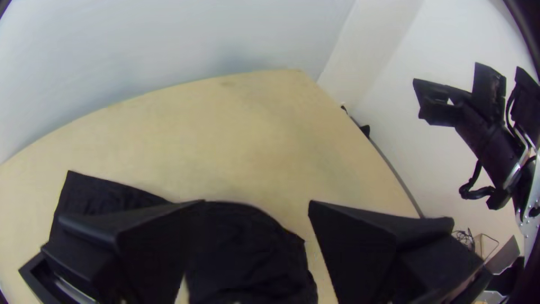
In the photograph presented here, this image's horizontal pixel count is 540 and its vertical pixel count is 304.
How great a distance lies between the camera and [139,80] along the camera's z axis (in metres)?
0.409

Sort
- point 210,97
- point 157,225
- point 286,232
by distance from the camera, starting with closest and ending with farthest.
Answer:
point 157,225 → point 286,232 → point 210,97

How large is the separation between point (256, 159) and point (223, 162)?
0.068m

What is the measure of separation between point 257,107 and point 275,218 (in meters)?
0.277

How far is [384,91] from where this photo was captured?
1434 mm

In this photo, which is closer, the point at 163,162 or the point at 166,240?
the point at 166,240

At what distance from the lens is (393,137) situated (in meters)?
1.524

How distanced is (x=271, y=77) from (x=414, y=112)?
4.940ft

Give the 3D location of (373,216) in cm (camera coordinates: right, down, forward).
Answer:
(4.5, 2.3, 6.2)

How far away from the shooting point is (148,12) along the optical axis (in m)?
0.286

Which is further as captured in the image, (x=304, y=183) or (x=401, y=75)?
(x=401, y=75)

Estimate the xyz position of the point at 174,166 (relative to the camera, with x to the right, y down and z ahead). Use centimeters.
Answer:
(-15.4, 2.0, 34.4)

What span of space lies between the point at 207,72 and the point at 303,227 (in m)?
0.482

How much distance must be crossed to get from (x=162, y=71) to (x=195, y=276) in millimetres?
473

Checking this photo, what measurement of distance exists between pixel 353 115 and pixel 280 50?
1.529m

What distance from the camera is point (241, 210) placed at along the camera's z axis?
0.324 metres

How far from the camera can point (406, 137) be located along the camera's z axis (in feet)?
4.595

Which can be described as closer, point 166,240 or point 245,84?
point 166,240

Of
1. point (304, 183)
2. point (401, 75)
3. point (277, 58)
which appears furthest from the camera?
point (401, 75)

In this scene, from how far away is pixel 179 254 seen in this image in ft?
0.250

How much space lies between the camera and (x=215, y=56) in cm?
49.2

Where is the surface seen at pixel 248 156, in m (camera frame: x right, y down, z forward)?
(-0.016, 0.002, 0.392)

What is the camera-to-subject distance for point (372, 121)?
1668 millimetres
